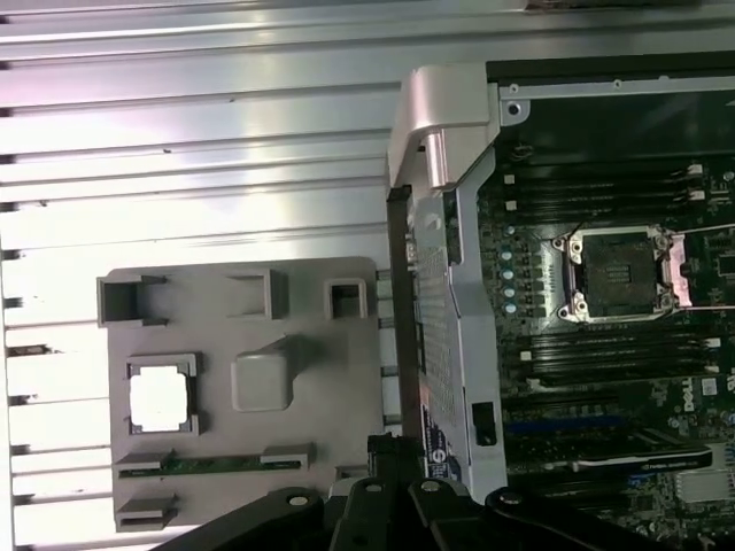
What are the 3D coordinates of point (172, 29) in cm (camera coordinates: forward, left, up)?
(38.0, 16.5, 21.3)

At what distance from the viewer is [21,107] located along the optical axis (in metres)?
0.375

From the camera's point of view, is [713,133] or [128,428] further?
[128,428]

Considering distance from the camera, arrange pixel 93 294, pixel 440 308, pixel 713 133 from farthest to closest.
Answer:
1. pixel 93 294
2. pixel 713 133
3. pixel 440 308

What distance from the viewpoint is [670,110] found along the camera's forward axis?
25.0 centimetres

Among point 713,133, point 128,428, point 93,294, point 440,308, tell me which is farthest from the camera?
point 93,294

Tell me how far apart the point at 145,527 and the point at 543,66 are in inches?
15.69

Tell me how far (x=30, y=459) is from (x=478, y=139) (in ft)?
1.367

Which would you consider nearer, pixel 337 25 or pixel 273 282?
pixel 273 282

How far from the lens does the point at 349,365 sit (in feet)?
1.205

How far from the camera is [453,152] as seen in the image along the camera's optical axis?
8.39 inches

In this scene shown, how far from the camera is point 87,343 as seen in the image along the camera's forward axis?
0.368 m

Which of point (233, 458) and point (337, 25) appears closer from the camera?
point (233, 458)

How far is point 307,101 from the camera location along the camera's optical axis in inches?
14.97

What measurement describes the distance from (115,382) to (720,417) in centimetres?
48.6

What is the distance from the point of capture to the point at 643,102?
0.761 ft

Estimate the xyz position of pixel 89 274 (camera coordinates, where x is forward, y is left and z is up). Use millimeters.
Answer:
(370, 229, 5)

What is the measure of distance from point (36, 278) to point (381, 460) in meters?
0.364

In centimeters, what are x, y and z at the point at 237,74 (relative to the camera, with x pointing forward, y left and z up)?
(38.0, 11.0, 17.4)

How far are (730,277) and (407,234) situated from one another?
0.876ft

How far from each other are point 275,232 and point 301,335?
8.8 centimetres

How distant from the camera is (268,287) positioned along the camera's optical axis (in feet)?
1.082

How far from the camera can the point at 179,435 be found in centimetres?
35.1
